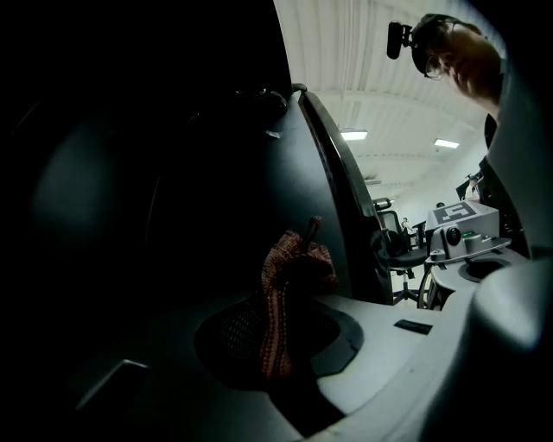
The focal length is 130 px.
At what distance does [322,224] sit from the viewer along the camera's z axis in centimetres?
14.5

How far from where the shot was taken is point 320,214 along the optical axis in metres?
0.15

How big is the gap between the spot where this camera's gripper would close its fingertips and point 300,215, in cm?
7.4

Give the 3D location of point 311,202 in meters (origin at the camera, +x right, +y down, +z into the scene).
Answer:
(0.042, -0.020, 0.154)

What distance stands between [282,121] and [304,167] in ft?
0.36

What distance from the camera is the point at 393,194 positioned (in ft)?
12.12

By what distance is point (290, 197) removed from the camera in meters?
0.16

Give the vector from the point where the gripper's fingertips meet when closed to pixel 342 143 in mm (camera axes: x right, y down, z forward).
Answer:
(102, -178, 76)

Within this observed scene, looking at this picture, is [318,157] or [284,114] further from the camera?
[284,114]

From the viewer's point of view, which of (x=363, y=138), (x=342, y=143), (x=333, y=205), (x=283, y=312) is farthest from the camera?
(x=363, y=138)

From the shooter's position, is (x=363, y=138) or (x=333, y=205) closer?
(x=333, y=205)

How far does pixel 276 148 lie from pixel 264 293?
187 millimetres

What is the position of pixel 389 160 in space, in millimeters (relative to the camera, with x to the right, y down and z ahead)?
(3031, -1583, 2687)

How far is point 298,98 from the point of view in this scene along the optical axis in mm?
245

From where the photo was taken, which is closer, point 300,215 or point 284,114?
point 300,215

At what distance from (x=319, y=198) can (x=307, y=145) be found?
0.292ft

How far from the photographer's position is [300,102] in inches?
9.69

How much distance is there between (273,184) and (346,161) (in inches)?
4.62

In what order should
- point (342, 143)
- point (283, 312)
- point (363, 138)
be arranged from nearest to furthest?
point (283, 312)
point (342, 143)
point (363, 138)

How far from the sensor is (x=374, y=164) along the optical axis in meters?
2.90

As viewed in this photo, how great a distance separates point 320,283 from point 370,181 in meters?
4.57

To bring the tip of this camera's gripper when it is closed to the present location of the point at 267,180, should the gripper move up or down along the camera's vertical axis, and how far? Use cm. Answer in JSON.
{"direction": "up", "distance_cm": 10.4}

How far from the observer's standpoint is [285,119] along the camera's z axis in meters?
0.20

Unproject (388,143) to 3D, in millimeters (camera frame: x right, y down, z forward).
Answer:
(2571, -1732, 2202)

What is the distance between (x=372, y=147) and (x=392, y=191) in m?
2.44

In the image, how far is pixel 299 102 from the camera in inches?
9.71
